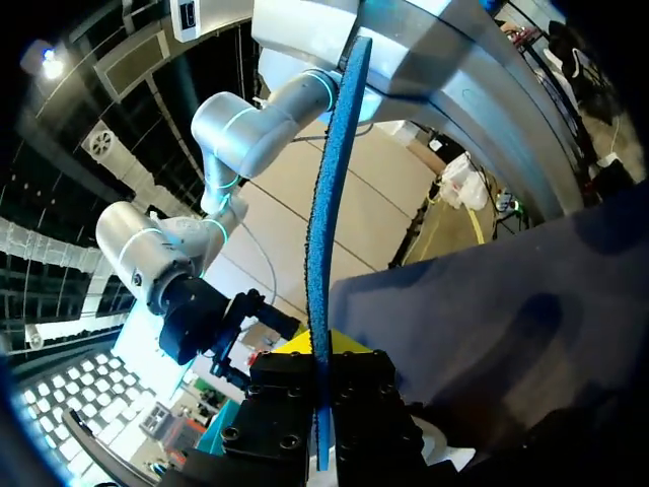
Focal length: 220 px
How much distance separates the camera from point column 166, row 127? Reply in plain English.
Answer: Seen from the camera, point column 166, row 127 lies at a depth of 3.22 m.
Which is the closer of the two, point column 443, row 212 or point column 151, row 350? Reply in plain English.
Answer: Between point column 443, row 212 and point column 151, row 350, the one that comes first in depth is point column 151, row 350.
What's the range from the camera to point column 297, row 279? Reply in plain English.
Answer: In camera coordinates, point column 297, row 279 has a depth of 2.22 m.
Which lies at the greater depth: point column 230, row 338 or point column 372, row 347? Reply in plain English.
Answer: Between point column 230, row 338 and point column 372, row 347, the object deeper in the scene is point column 372, row 347.
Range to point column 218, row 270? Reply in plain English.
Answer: The distance from the camera to point column 218, row 270 is 2.10 m.
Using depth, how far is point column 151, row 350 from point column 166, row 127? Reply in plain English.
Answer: A straight line from point column 151, row 350 to point column 166, row 127 would be 4.58 m long.
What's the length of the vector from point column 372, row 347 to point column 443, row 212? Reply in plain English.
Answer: Measured point to point, point column 372, row 347 and point column 443, row 212 are 2.15 m apart.
